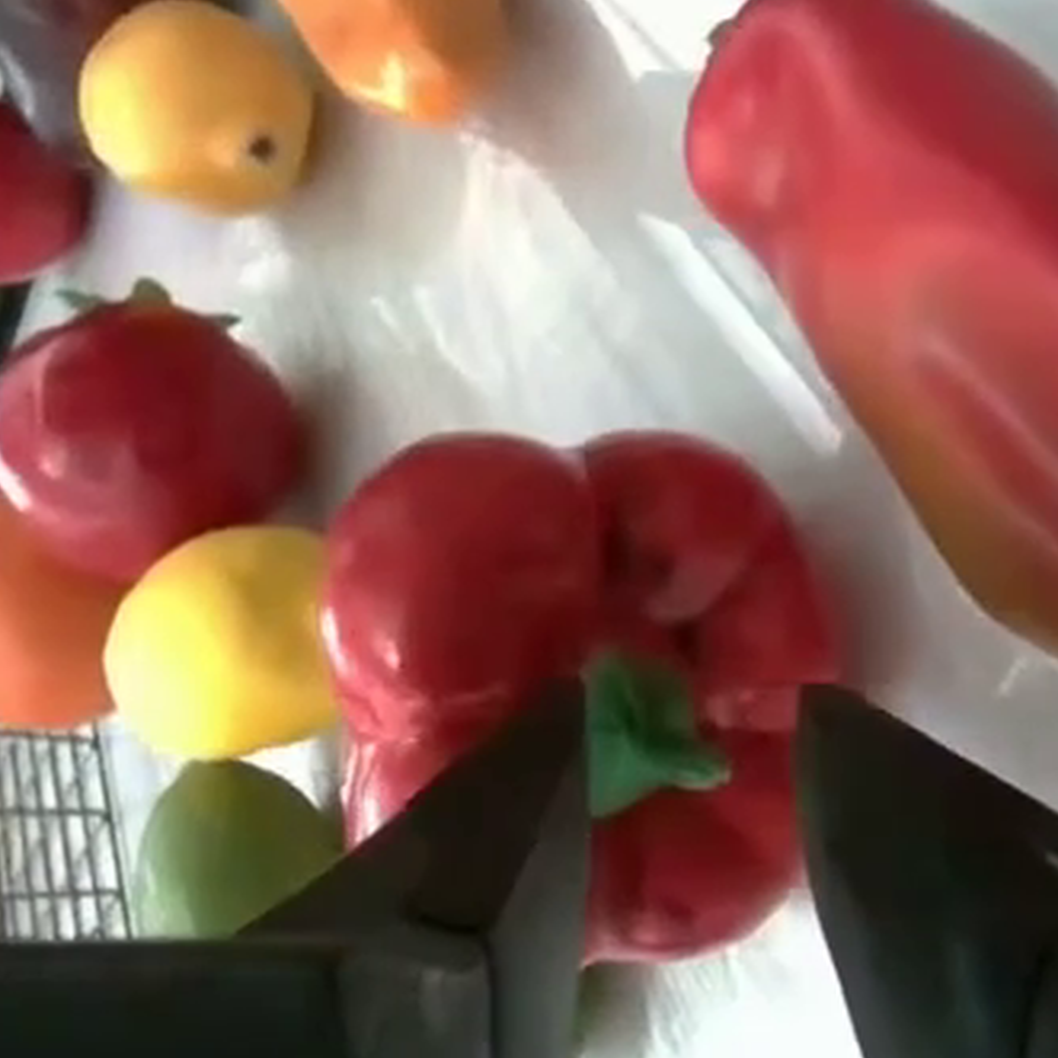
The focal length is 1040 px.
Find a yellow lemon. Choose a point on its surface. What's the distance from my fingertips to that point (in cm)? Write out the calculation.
Where the fingertips would meet: pixel (690, 735), depth ~ 11.0 cm
Yellow lemon: pixel (212, 656), depth ~ 20.8 cm
Forward = object depth - fingertip depth = 20.8 - 11.0 = 9.8 cm
Right of the fingertips ~ -8.7 cm
Down from the fingertips ~ 0.2 cm
Distance = sqrt(forward**2 + right**2 + down**2) = sqrt(9.8**2 + (-8.7)**2 + 0.2**2) = 13.1 cm
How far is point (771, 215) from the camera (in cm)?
12.6
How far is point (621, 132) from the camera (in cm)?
18.7
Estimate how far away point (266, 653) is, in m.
0.207
